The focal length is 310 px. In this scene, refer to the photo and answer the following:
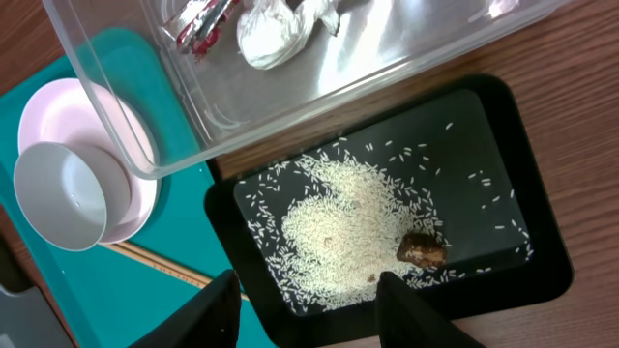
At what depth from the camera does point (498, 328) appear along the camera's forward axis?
295mm

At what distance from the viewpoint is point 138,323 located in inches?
16.27

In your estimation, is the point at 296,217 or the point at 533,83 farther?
the point at 296,217

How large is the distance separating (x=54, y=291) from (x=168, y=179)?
9.95 inches

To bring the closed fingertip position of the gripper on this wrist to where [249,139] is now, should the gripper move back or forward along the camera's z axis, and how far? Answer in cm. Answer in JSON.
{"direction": "forward", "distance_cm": 10.7}

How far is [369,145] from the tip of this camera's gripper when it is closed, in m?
0.207

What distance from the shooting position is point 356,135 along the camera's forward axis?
285 millimetres

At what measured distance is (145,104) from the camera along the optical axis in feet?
1.079

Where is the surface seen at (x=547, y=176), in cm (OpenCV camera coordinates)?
(19.9, 0.3, 25.7)

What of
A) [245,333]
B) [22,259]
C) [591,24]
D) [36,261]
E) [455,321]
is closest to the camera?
[591,24]

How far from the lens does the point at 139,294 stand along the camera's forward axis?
40.0cm

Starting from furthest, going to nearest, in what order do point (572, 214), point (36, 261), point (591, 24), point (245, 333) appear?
point (36, 261), point (245, 333), point (572, 214), point (591, 24)

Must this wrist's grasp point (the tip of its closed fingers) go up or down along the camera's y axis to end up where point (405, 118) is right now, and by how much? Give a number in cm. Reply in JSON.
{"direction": "up", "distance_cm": 8.2}

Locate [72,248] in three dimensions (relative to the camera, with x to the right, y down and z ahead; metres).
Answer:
(-0.257, 0.083, 0.340)

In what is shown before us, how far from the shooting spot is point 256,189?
0.324 m

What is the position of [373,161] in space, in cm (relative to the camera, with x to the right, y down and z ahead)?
(6.1, -1.0, 28.7)

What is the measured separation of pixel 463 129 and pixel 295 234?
0.608 ft

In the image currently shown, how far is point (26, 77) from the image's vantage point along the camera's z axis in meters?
0.367

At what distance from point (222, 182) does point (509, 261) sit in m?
0.272

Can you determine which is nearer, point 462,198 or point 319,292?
point 462,198

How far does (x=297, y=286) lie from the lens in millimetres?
338

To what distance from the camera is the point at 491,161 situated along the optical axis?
26.3 cm

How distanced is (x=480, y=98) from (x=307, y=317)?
0.907 ft

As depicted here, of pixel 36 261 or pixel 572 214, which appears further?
pixel 36 261

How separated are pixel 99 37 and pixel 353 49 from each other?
0.842 feet

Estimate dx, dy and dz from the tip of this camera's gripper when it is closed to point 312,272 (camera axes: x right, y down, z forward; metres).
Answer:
(0.006, 0.069, 0.234)

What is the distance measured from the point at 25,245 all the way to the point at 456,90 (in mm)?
546
